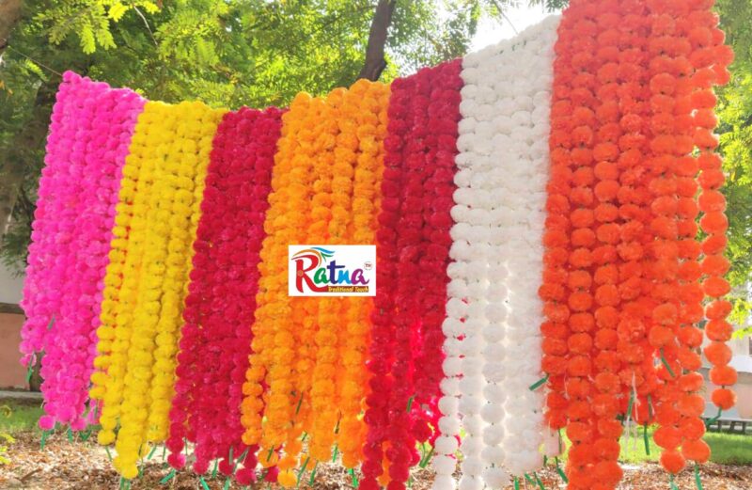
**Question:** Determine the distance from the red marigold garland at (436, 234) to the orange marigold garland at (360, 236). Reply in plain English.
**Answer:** Taking depth into account, the red marigold garland at (436, 234) and the orange marigold garland at (360, 236) are 0.32 m apart.

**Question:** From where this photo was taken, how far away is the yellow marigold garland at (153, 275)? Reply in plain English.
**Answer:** The distance from the camera to the yellow marigold garland at (153, 275) is 3.77 m.

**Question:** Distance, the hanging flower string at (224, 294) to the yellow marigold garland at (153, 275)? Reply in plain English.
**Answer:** The hanging flower string at (224, 294) and the yellow marigold garland at (153, 275) are 0.33 m apart.

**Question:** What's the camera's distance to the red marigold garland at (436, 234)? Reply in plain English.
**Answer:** The red marigold garland at (436, 234) lies at roughly 3.32 m from the camera.

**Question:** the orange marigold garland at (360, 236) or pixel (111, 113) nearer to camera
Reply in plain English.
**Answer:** Between the orange marigold garland at (360, 236) and pixel (111, 113), the lens is nearest to the orange marigold garland at (360, 236).

